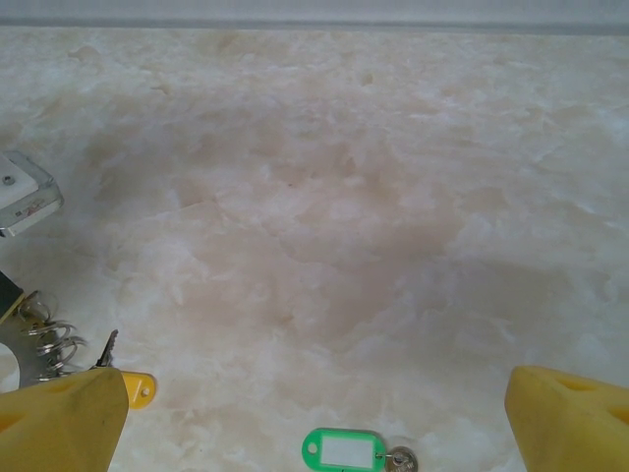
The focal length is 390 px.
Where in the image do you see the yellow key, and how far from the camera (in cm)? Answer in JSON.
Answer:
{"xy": [138, 388], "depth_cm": 25.9}

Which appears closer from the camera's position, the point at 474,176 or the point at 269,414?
the point at 269,414

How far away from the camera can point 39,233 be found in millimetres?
343

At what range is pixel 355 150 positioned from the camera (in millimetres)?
344

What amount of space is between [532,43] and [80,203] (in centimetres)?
46.8

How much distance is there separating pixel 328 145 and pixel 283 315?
163 millimetres

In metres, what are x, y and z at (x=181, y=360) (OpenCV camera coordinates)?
(-0.092, 0.083, 0.267)

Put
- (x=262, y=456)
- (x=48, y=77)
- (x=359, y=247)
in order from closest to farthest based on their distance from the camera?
(x=262, y=456) < (x=359, y=247) < (x=48, y=77)

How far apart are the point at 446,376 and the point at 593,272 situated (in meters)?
0.126

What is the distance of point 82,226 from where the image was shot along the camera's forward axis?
341 millimetres

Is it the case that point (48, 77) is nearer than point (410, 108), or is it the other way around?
point (410, 108)

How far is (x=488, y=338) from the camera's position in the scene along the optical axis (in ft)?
0.813

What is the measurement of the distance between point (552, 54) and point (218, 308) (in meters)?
0.394

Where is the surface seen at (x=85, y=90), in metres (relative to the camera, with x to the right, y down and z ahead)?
(-0.267, -0.173, 0.445)

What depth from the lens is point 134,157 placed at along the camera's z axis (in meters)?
0.376

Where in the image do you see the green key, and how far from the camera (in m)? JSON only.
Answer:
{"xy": [342, 450], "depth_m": 0.226}

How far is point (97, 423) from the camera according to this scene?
0.271ft

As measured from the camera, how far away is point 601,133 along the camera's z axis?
1.049ft

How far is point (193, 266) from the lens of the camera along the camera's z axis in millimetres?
304
